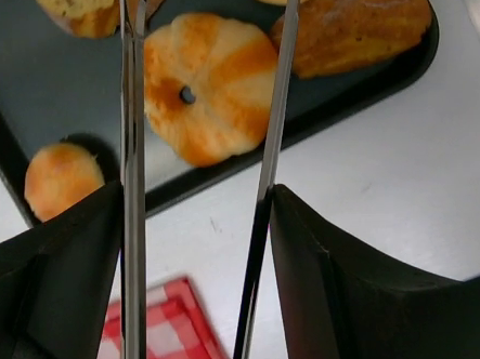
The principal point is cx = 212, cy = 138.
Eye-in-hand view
Input: In inches, what are the coordinates of the round bun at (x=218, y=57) in a camera-aligned frame (x right, y up, z backward) whose origin is the gripper's fingertip point?
Output: (0.4, 2.8, -5.1)
Input: Output the position of the small round roll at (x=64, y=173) minus the position of the fingertips, along camera axes x right, y up, z backward, in inches.
Output: (-4.2, -0.3, -6.8)
